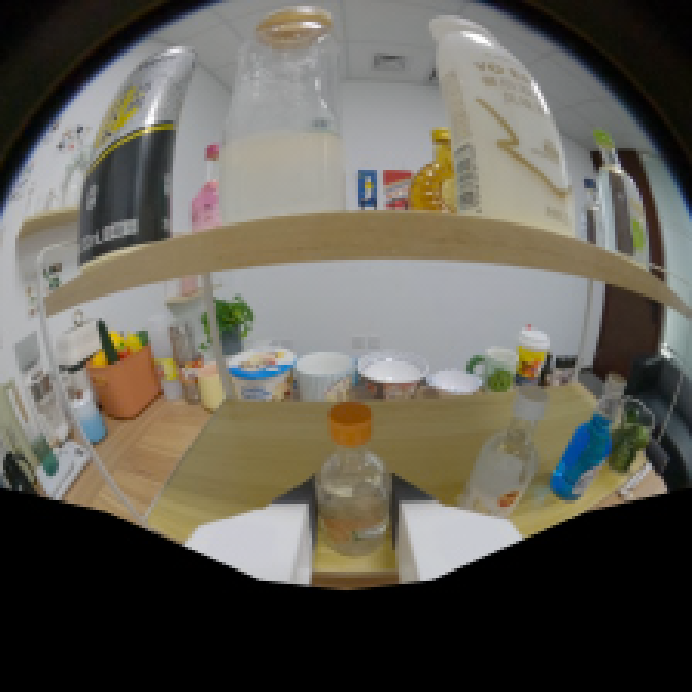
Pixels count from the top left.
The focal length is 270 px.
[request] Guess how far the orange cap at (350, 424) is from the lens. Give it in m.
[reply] 0.102 m
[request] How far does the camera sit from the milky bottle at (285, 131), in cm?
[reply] 6.0 cm
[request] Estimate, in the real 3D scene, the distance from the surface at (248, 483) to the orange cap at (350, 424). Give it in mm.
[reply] 134 mm
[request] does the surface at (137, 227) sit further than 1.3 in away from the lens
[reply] yes
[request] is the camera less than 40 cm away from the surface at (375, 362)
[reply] no
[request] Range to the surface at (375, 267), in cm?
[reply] 181.8 cm
